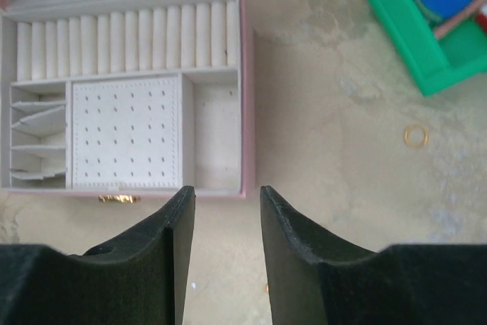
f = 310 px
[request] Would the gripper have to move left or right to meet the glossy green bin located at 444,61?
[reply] Looks like right.
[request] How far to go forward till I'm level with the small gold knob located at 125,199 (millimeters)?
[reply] Estimated 61 mm.
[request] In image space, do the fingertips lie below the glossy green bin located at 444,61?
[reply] Yes.
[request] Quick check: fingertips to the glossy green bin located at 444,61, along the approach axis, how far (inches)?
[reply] Around 5.3 in forward.
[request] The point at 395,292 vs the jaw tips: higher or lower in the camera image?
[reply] The point at 395,292 is lower in the camera image.
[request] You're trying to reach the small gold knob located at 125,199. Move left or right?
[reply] Left, I think.
